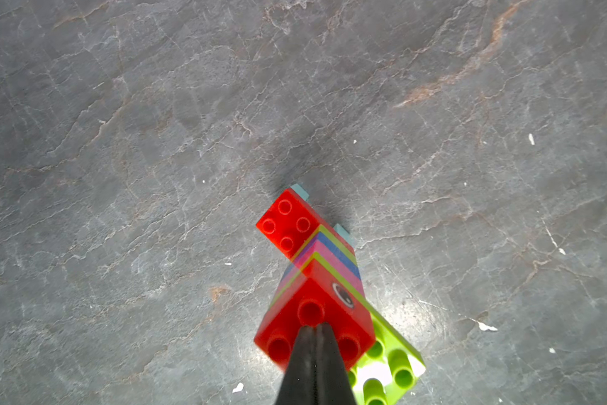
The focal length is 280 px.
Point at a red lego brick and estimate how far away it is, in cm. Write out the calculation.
Position in the image: (291, 220)
Edges: (285, 255), (321, 218)
Span in pixels = sqrt((321 - 285)**2 + (255 - 218)**2) = 52 px
True span ~ 3.3 cm
Depth = focal length * true span / span in pixels = 280 * 3.3 / 52 = 17.8 cm
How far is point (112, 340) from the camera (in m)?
0.257
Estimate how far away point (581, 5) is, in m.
0.223
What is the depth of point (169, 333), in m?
0.253
